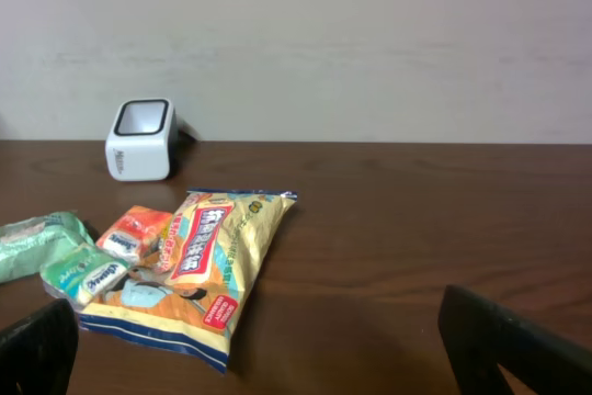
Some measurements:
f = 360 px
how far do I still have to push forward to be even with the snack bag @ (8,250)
Along the gripper's pointing direction, the snack bag @ (8,250) lies ahead of the fingertips by 0.210 metres.
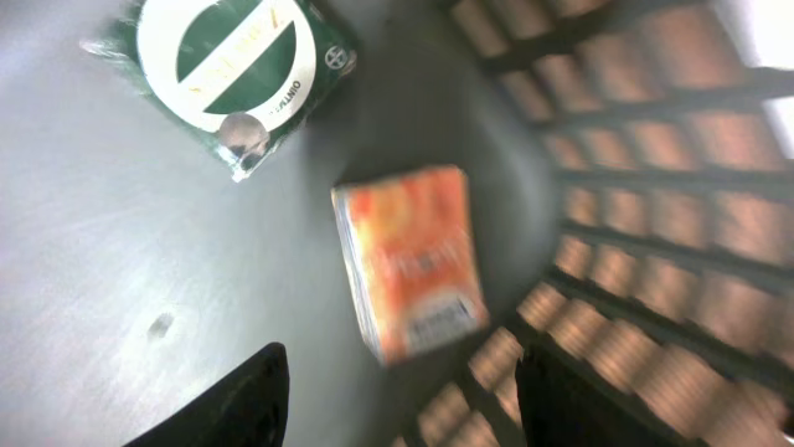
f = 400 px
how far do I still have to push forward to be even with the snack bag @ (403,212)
Along the gripper's pointing direction, the snack bag @ (403,212) lies ahead of the fingertips by 0.085 metres.
